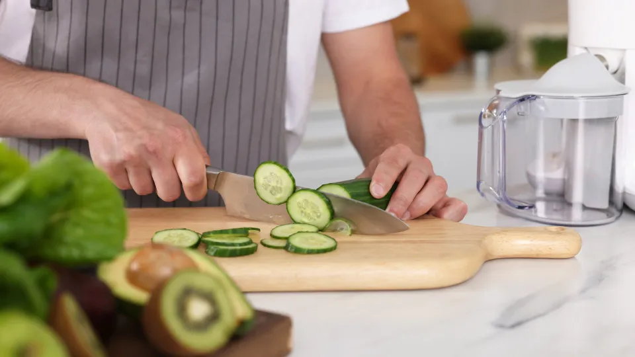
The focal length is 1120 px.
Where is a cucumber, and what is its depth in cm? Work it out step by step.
Pixel: (358, 192)
Edge pixels: (318, 187), (391, 196)
Apparent span = √((391 - 318)² + (196 - 187)²) = 74 px
Actual span ≈ 7.7 cm
Distance = focal length × actual span / apparent span = 1120 × 7.7 / 74 = 116.5 cm
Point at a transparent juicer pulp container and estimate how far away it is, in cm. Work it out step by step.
Pixel: (551, 158)
Edge pixels: (478, 133), (621, 191)
Apparent span = √((621 - 478)² + (191 - 133)²) = 154 px
Actual span ≈ 16.6 cm
Distance = focal length × actual span / apparent span = 1120 × 16.6 / 154 = 120.7 cm
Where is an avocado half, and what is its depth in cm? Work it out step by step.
Pixel: (141, 297)
Edge pixels: (97, 276), (248, 301)
Apparent span = √((248 - 97)² + (301 - 276)²) = 153 px
Actual span ≈ 11.0 cm
Distance = focal length × actual span / apparent span = 1120 × 11.0 / 153 = 80.5 cm
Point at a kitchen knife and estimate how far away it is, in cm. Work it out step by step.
Pixel: (278, 214)
Edge pixels: (209, 188), (407, 226)
Apparent span = √((407 - 209)² + (226 - 188)²) = 202 px
Actual span ≈ 20.9 cm
Distance = focal length × actual span / apparent span = 1120 × 20.9 / 202 = 115.9 cm
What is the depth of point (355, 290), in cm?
98.9
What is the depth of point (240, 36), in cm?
134.2
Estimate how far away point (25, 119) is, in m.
1.21
